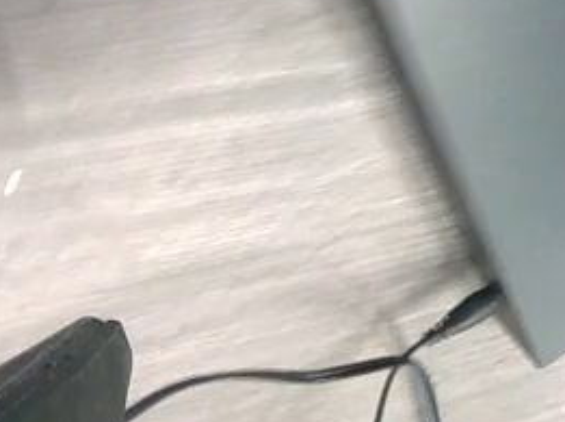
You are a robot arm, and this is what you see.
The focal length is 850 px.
Please report the distance between the lens and the spot at (x=540, y=91). (in cm) Number only.
21.0
From the viewpoint of this shot, is the spot at (x=185, y=343) under 20cm away?
no
What is the distance between the camera and the spot at (x=189, y=141)? (in cm) Number only.
21.4
Tell me the distance from the viewpoint to the spot at (x=561, y=14). (in cm) Number only.
20.0
